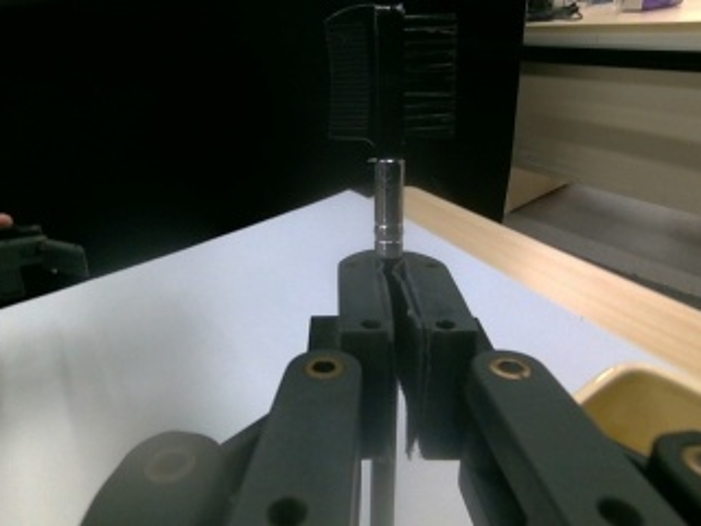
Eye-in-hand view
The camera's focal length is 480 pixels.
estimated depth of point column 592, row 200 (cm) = 197
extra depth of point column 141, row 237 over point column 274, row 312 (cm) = 63
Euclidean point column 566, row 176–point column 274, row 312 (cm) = 147
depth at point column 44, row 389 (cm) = 41
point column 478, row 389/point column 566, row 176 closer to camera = point column 478, row 389
